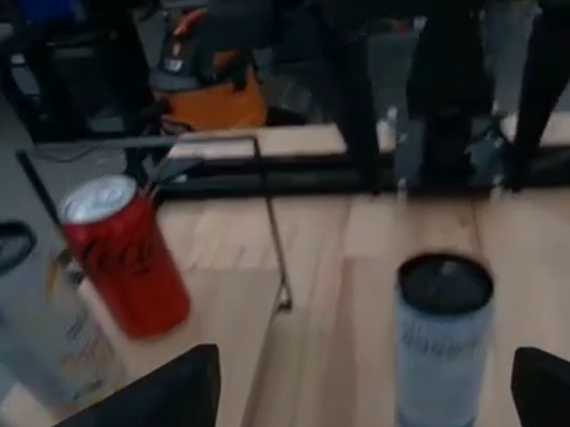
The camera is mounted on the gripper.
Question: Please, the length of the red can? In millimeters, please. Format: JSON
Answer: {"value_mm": 129}

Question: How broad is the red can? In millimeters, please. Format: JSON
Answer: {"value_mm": 59}

